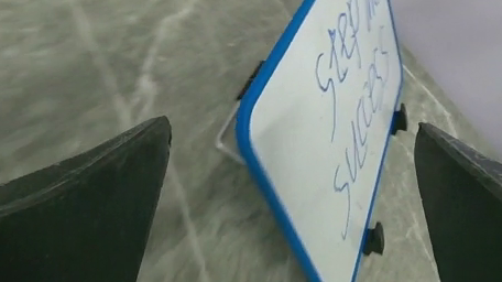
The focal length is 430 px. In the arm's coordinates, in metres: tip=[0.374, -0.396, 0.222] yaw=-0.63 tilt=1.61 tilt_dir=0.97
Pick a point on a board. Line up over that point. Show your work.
Board: at (318, 105)
Spot straight below the gripper: (133, 280)
Error right in the picture ~ 0.063 m
Error up in the picture ~ 0.092 m
Picture right, in the arm's axes = (cos(yaw), sin(yaw)) = (cos(-0.63), sin(-0.63)) = (0.808, -0.589)
Picture up, in the arm's axes = (-sin(yaw), cos(yaw)) = (0.589, 0.808)
Move = error right * picture right + error up * picture up = 0.063 * (0.808, -0.589) + 0.092 * (0.589, 0.808) = (0.105, 0.037) m
New position = tip + move = (0.374, -0.396) + (0.105, 0.037) = (0.479, -0.359) m
Length of the move = sqrt(0.105**2 + 0.037**2) = 0.111 m
Lined up to begin with (within 0.02 m)? 0.111 >= 0.02, so no
